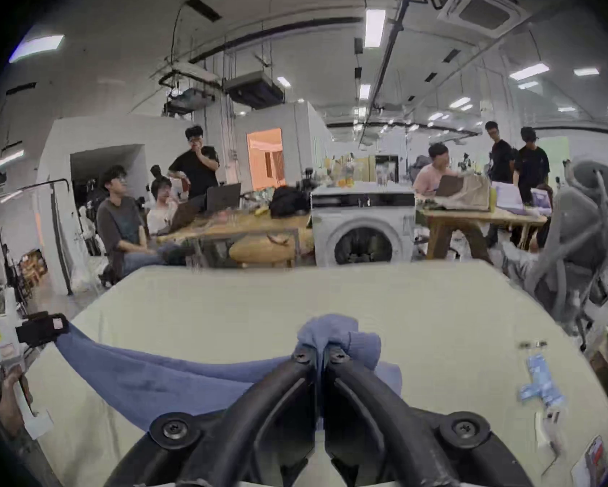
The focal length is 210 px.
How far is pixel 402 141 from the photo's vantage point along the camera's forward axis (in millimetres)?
6533

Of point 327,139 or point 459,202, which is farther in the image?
point 327,139

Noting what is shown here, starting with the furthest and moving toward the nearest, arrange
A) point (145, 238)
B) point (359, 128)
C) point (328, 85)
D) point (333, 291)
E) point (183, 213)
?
point (359, 128), point (328, 85), point (145, 238), point (183, 213), point (333, 291)

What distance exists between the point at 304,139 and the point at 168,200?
4688mm

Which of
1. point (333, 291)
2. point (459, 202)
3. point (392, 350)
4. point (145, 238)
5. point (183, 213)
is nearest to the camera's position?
point (392, 350)

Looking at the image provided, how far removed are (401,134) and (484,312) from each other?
26.261 feet

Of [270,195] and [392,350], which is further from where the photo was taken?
[270,195]

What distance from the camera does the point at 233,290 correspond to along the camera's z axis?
0.76 m

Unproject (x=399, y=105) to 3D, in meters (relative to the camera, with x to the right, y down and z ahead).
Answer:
(3.428, -5.209, 5.993)

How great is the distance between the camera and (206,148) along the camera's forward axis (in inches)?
82.45

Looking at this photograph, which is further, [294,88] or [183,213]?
[294,88]

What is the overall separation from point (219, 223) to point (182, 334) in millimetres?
768

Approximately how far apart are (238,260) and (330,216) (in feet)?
2.41

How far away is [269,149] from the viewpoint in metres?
5.75

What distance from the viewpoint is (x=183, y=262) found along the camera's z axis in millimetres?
1378

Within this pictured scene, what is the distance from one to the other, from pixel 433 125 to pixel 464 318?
840.0cm

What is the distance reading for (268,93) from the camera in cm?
441.5

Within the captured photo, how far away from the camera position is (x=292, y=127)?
5351 mm

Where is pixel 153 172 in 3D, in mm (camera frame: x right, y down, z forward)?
(-2659, -1284, 2888)

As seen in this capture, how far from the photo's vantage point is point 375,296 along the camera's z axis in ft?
2.05

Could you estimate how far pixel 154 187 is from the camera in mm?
1650

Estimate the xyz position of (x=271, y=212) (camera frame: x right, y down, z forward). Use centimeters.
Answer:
(-18.6, -17.6, 114.6)

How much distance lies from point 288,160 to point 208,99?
297.5 cm
